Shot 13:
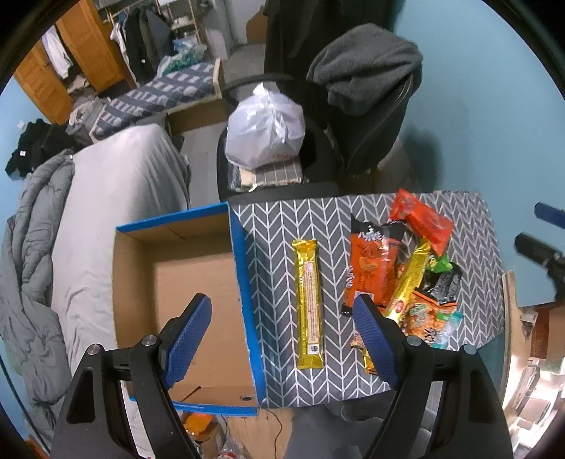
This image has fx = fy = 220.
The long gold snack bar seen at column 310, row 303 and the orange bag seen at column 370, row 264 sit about 11.3 centimetres from each other.
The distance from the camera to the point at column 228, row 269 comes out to 38.2 centimetres.
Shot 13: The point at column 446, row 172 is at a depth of 56.4 centimetres.
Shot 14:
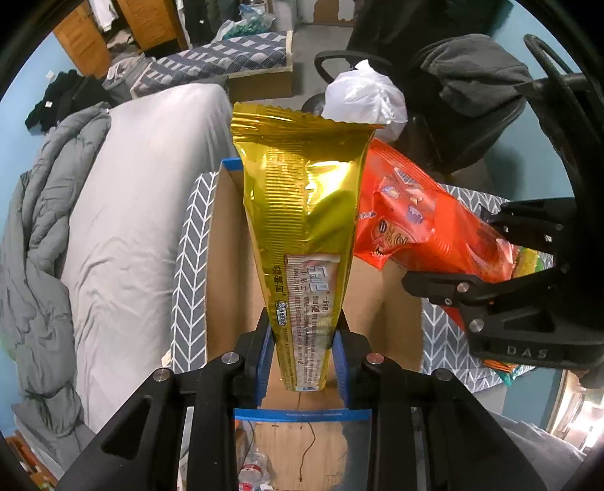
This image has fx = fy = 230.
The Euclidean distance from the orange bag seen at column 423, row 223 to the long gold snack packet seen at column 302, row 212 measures 7.7 centimetres.
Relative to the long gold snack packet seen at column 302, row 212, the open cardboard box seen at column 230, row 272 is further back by 23.3 centimetres.
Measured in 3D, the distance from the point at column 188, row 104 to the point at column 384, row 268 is 100.5 centimetres.
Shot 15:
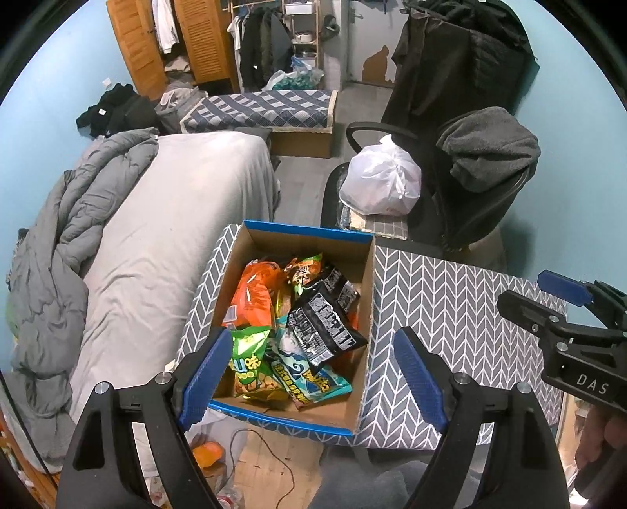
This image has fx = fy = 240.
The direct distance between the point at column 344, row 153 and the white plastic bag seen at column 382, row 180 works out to 112.7 centimetres.
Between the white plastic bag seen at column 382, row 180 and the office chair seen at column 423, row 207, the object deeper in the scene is the office chair.
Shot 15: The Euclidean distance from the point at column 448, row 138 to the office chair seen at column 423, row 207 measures 31.8 centimetres.
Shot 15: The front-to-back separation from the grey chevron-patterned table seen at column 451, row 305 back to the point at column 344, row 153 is 121.1 centimetres.
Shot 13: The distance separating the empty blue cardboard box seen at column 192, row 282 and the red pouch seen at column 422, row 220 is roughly 44.0 centimetres.
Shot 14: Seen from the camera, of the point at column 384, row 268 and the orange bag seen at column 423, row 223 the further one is the point at column 384, row 268.
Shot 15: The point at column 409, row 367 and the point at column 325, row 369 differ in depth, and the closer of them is the point at column 409, row 367.
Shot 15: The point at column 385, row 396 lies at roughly 36.2 centimetres from the camera.
